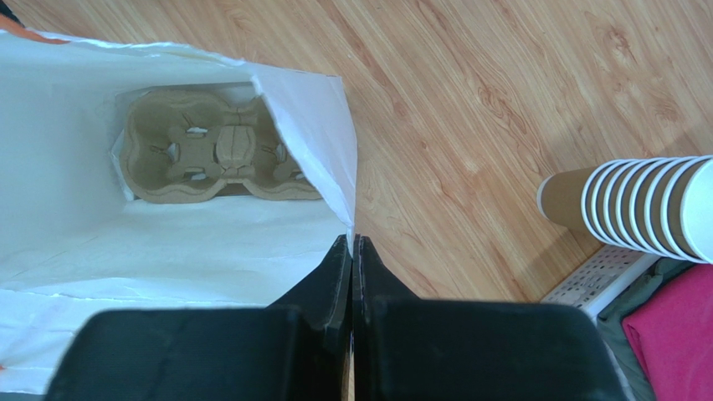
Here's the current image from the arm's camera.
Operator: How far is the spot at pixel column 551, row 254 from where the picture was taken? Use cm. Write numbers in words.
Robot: forty-six centimetres
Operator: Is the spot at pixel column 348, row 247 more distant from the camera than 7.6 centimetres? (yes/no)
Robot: yes
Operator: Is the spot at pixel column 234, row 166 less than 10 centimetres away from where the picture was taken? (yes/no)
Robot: no
